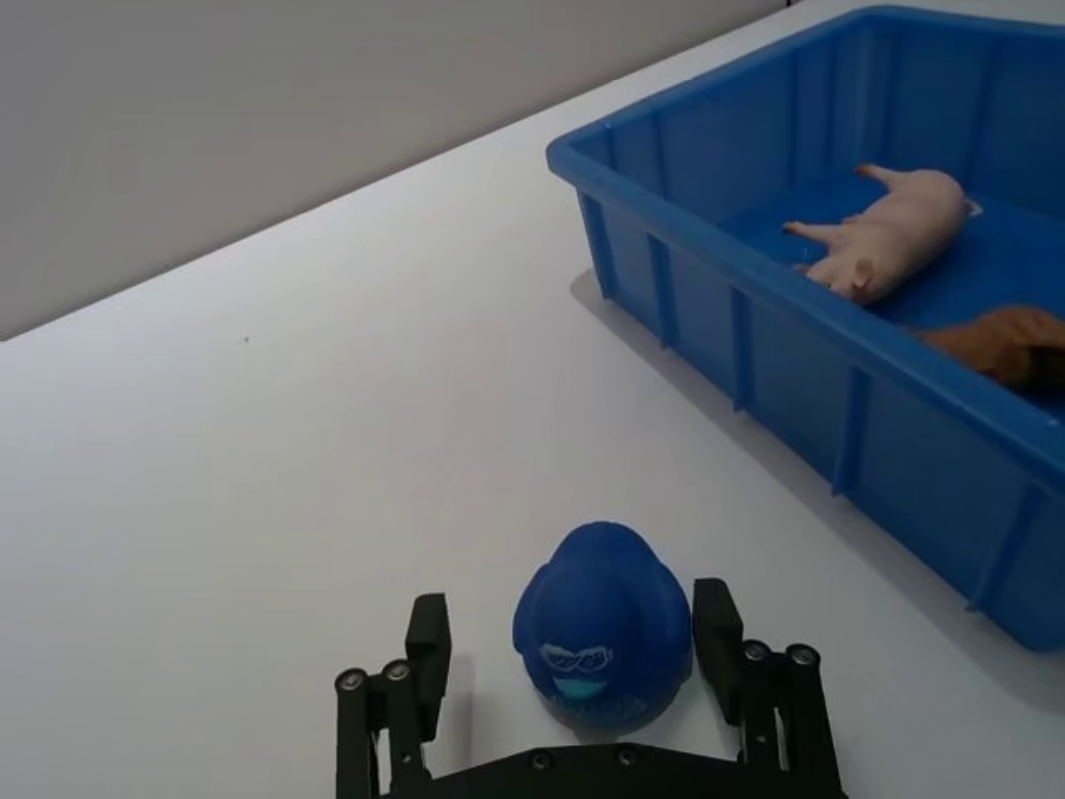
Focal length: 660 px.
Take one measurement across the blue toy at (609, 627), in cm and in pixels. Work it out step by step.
Actual size ~ 4.7 cm
Opposite edges: (536, 690), (673, 573)
Size in pixels = sqrt((673 - 536)**2 + (690 - 573)**2) = 180 px
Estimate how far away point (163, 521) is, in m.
0.239
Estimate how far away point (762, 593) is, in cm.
18.9
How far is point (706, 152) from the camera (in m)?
0.285
